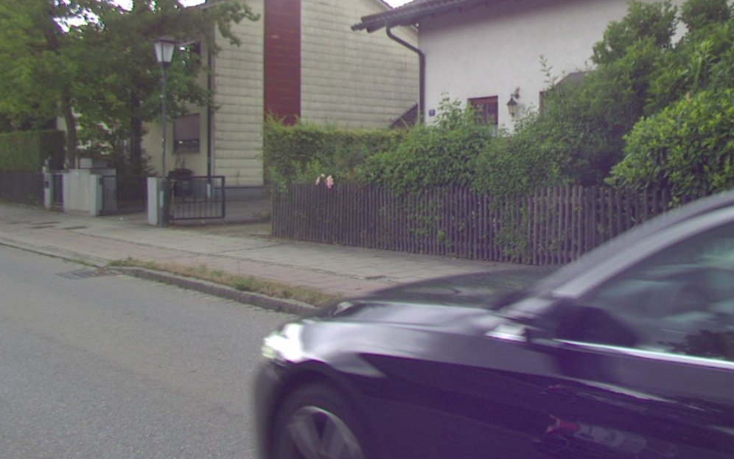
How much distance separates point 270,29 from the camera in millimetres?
26504

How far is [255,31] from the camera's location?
2617 centimetres

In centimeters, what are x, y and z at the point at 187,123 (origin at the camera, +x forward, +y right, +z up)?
(2740, -627, 374)

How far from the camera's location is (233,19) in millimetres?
22588

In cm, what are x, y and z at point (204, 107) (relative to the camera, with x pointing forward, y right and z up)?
(2333, -487, 366)

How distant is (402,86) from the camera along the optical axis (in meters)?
30.3

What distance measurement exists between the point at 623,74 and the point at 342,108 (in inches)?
795

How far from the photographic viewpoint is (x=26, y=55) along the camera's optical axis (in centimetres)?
2040

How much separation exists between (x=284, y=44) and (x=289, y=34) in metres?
0.38

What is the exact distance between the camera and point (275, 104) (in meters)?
26.8

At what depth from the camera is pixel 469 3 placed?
47.3 feet

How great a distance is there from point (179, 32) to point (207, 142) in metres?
3.82

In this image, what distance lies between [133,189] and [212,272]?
16123mm

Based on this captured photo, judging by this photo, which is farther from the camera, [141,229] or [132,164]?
[132,164]

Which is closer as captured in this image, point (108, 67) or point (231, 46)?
point (108, 67)

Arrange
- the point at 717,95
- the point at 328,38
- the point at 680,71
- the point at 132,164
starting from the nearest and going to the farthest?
the point at 717,95, the point at 680,71, the point at 132,164, the point at 328,38

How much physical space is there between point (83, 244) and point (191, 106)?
41.7 feet

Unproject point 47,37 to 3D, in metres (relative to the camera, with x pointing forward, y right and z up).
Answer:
(23.73, -9.55, 5.74)

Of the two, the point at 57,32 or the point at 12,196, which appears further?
the point at 12,196

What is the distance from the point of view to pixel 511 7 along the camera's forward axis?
49.1ft

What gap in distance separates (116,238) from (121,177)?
977cm

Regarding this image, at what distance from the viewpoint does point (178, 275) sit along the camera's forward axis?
9.80m

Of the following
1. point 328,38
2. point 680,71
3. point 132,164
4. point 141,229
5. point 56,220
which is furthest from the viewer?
point 328,38
